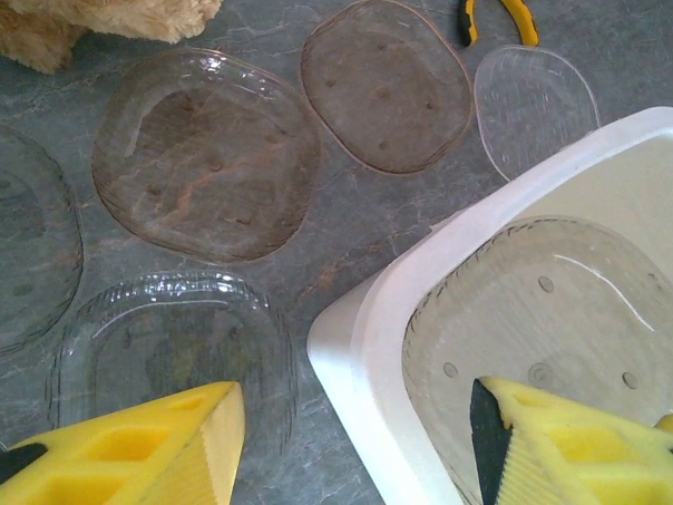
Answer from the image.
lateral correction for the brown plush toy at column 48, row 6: left
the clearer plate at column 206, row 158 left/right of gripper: left
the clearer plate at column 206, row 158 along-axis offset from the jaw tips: 232 millimetres
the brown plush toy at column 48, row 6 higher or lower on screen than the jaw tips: higher
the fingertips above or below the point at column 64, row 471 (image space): above
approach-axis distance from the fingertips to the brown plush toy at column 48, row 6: 175 millimetres
